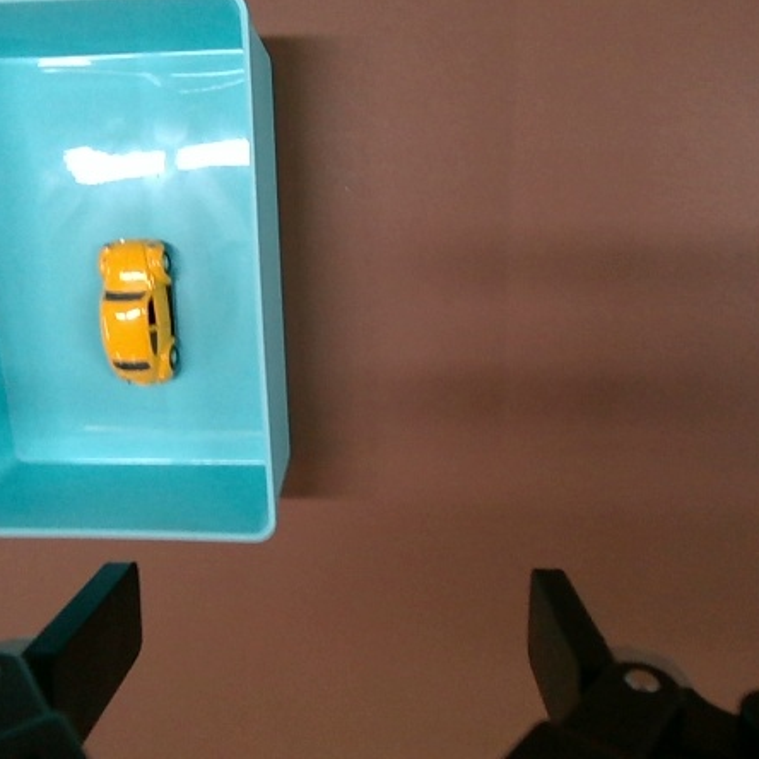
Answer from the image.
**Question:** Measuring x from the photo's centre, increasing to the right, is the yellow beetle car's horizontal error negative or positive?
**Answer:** negative

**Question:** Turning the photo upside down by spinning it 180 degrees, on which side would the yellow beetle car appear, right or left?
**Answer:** right

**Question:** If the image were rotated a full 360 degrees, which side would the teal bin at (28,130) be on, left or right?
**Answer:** left

